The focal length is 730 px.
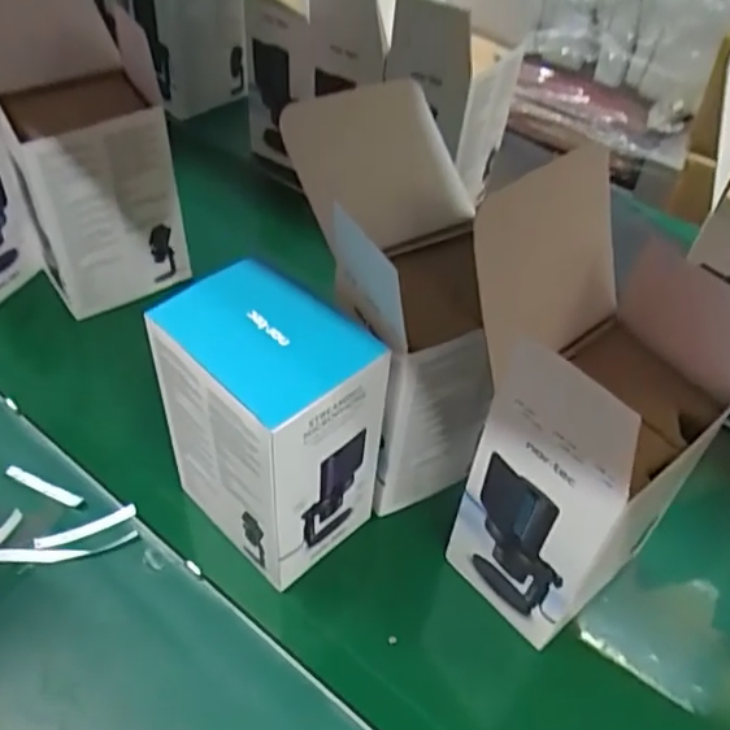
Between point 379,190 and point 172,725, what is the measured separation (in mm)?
456

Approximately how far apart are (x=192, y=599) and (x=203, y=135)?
79.4 centimetres

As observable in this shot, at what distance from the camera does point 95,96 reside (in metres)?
0.75

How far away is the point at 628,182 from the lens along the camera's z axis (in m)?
1.41

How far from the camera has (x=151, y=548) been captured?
64.9 centimetres

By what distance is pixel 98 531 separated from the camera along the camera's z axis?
659 millimetres

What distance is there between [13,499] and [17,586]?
0.09m

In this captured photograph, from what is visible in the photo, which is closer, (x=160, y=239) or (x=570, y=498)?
(x=570, y=498)

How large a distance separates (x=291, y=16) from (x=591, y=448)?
0.68 m

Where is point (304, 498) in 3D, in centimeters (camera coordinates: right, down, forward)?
(-4.7, 10.4, 56.6)

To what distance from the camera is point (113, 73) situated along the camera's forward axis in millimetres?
780

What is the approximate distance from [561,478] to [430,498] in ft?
0.86

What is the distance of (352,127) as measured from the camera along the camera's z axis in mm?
582

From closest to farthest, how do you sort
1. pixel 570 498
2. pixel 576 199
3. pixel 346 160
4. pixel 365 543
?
pixel 576 199, pixel 570 498, pixel 346 160, pixel 365 543

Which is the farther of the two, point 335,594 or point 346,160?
point 335,594

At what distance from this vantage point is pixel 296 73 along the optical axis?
38.20 inches

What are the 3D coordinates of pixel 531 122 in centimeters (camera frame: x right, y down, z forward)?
(33.9, -49.3, 147.6)

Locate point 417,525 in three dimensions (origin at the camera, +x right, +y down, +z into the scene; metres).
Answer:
(0.056, 0.170, 0.769)

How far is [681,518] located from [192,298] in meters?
0.71

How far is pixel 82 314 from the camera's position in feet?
2.83

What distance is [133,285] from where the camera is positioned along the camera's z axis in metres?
0.88

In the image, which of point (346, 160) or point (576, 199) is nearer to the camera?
point (576, 199)

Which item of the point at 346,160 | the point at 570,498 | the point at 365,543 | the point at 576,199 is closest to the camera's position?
the point at 576,199
